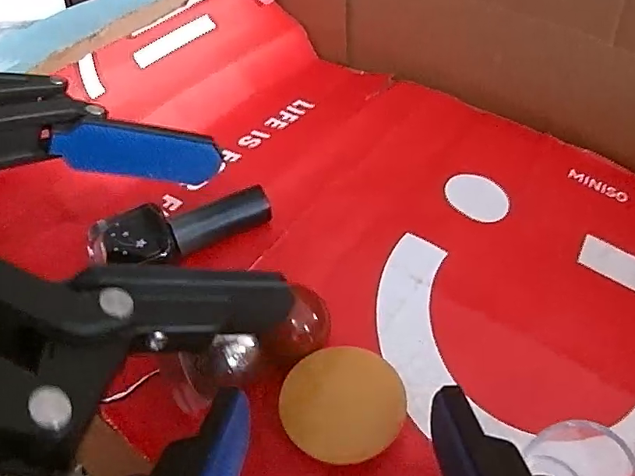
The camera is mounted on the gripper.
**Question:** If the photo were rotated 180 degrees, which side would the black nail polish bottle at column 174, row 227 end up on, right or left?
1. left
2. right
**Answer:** 2

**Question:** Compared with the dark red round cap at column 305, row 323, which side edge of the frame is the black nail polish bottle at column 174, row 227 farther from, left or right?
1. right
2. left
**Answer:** 1

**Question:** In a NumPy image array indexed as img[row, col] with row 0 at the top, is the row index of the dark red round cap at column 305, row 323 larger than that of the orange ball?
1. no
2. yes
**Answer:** 1

